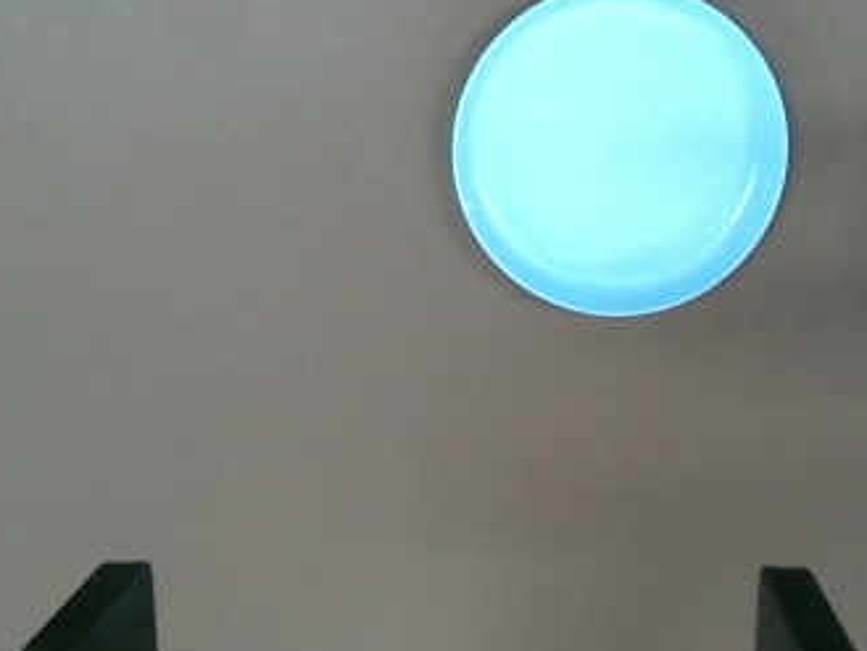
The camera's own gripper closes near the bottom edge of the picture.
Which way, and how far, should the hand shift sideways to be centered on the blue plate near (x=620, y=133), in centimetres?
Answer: That's 6.6 centimetres right.
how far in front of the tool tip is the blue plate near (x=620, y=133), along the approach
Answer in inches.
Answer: 16.5 inches in the pointing direction.
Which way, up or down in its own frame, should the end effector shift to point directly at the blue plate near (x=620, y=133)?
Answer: Go up.
